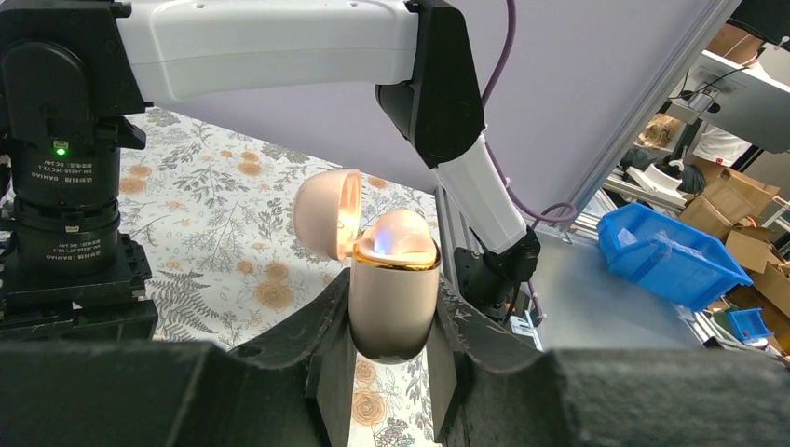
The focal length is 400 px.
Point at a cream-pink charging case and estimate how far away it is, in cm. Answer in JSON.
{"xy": [393, 278], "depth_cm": 9.1}
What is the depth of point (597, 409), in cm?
3.1
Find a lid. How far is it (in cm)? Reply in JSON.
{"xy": [327, 202], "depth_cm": 9.2}
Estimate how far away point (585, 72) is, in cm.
72.2
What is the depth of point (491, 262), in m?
0.543
